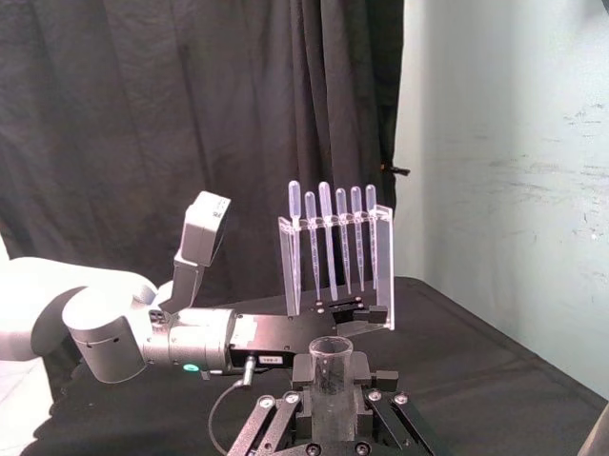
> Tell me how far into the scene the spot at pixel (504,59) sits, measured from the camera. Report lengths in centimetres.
84.7 cm
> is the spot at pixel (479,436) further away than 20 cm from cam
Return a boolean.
True
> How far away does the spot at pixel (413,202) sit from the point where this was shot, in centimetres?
136.4 cm
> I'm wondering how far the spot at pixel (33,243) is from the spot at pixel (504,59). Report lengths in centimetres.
136.8 cm
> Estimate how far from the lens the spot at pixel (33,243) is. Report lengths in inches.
44.3 in
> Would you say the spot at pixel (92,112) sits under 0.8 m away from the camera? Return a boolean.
False
